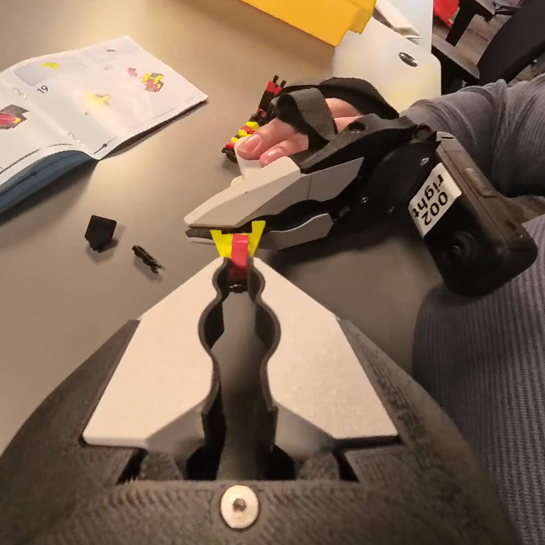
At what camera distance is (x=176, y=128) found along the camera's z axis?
0.915 ft

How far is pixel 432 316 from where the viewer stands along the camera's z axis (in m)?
0.263

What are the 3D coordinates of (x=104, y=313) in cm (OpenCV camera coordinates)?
(-10.2, 2.5, 17.9)

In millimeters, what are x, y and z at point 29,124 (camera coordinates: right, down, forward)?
(-159, -95, 197)

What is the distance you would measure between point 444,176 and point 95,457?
22.9cm

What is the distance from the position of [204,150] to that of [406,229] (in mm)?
211

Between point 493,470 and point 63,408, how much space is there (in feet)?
0.648

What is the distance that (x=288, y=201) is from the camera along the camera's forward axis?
0.176 meters

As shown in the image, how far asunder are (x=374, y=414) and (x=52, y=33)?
1.261ft

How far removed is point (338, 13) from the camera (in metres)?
0.437

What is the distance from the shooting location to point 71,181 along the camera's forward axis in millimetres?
213

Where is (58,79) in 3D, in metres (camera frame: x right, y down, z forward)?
(-0.173, -0.152, 0.246)

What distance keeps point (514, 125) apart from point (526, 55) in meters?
0.875

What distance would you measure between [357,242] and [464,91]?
0.671 ft

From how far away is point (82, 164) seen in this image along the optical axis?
223 mm

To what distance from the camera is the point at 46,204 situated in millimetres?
197

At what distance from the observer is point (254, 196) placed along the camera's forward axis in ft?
0.542

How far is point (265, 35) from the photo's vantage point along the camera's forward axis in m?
0.418
